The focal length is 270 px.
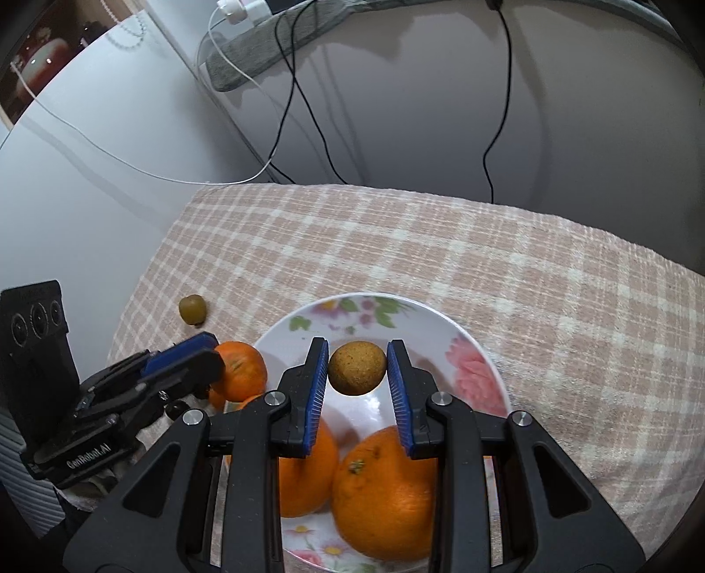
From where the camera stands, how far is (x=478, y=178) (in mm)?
347

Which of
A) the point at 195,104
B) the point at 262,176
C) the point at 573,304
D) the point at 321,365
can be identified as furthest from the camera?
the point at 262,176

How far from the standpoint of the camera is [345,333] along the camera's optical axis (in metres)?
0.171

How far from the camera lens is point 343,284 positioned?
217mm

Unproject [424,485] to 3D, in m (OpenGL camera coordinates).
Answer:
(0.026, -0.077, -0.077)

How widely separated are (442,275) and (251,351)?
5.47 inches

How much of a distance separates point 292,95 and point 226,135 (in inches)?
7.99

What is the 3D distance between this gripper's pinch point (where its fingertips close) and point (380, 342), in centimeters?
3.7

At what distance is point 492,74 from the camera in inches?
7.93

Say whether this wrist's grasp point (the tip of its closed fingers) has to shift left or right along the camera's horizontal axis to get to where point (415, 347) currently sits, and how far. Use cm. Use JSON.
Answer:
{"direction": "right", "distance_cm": 3.4}

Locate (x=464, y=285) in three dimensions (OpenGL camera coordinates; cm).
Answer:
(7.7, -0.5, -18.0)

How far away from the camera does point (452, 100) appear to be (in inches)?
10.16

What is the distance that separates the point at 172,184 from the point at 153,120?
0.130m

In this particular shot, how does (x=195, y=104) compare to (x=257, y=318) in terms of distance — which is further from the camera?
(x=195, y=104)

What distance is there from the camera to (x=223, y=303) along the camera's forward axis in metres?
0.257

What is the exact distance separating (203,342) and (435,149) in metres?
0.361

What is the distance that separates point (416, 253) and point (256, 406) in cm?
16.5

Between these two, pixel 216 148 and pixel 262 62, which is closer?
pixel 262 62

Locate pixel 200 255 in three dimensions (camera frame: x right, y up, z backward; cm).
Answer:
(-20.3, 3.0, -31.7)

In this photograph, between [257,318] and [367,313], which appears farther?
[257,318]

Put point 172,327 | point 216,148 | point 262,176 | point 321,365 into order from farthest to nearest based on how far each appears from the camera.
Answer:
point 262,176 → point 216,148 → point 172,327 → point 321,365

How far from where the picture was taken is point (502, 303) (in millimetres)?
163

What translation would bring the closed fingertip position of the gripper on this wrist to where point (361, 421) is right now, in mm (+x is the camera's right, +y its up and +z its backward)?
(3, -54, -26)

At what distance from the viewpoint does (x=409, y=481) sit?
0.261ft

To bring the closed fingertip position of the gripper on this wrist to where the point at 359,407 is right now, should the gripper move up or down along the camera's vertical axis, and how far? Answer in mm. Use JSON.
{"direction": "down", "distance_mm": 46}

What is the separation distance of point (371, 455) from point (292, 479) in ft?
0.134

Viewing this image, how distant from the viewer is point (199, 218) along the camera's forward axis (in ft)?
1.214
